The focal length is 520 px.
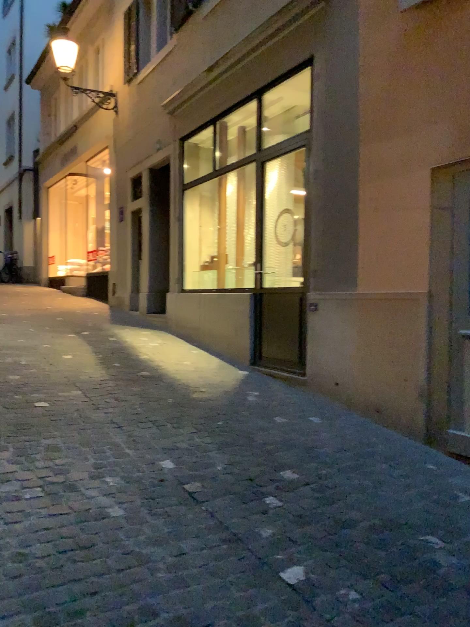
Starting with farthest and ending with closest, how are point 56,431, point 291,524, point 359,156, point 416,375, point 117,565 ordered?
point 359,156
point 416,375
point 56,431
point 291,524
point 117,565

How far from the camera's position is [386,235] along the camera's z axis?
4.09m

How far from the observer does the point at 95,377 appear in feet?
16.3

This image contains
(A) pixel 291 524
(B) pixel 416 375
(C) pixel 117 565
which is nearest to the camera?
(C) pixel 117 565

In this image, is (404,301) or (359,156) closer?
(404,301)

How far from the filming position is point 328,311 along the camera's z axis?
470cm

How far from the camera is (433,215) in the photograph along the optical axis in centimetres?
366

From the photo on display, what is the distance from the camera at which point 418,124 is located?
3797 mm

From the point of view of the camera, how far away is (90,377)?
4945 millimetres

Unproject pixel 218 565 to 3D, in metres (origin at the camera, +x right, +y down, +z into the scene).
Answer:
(-0.07, 1.13, 2.26)

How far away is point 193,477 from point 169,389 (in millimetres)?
1711

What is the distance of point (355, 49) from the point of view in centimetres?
442

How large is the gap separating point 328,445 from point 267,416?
0.67m

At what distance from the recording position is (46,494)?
106 inches

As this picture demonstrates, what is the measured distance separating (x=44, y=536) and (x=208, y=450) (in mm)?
1350

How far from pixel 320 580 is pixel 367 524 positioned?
0.54 metres

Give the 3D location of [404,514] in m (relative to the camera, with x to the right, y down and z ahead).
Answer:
(0.91, 1.11, 2.77)

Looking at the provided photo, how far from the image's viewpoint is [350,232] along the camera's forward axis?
4449mm

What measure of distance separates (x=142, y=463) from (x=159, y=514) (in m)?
0.63

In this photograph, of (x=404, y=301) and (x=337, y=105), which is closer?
(x=404, y=301)

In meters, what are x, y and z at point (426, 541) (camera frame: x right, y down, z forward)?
(0.94, 1.15, 2.54)

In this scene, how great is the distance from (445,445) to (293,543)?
1.65 m

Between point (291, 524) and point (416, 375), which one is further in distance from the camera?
point (416, 375)
